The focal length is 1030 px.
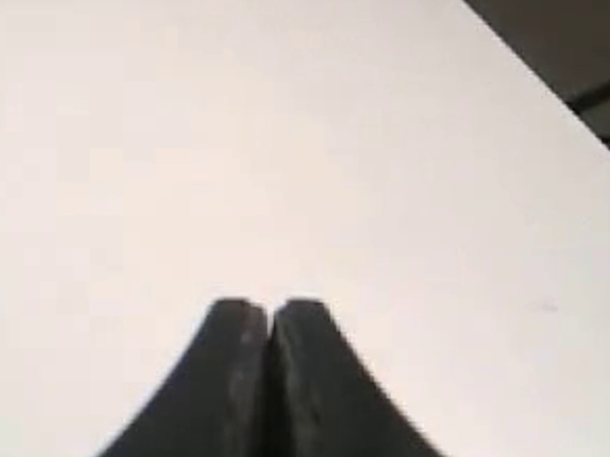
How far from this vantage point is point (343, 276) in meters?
0.39

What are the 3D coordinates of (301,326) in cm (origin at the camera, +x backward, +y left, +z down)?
(-10.8, 0.0, 1.0)

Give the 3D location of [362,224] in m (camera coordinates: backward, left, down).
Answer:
(-0.420, -0.023, -0.002)

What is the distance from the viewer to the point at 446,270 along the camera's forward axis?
0.40 metres

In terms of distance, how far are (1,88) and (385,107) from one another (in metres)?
0.19

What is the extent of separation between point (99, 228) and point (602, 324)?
0.638 ft

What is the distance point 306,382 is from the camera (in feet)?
0.31

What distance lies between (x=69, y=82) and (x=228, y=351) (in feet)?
1.41

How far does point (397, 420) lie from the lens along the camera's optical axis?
8.9 centimetres

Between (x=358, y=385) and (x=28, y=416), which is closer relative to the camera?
(x=358, y=385)

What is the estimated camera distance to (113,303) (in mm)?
377

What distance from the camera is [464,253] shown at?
0.41 metres

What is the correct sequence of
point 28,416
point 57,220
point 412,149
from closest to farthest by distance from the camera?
point 28,416 < point 57,220 < point 412,149

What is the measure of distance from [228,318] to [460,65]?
440mm

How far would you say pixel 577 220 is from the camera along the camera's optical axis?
0.43 m

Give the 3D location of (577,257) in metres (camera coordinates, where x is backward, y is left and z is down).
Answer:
(-0.407, -0.105, 0.011)

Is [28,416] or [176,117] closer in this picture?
[28,416]

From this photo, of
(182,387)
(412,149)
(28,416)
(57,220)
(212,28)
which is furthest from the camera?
(212,28)

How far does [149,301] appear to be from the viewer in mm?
379

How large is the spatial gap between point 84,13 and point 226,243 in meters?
0.23

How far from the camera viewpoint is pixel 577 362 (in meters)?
0.36

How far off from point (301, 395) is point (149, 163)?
36.8 centimetres
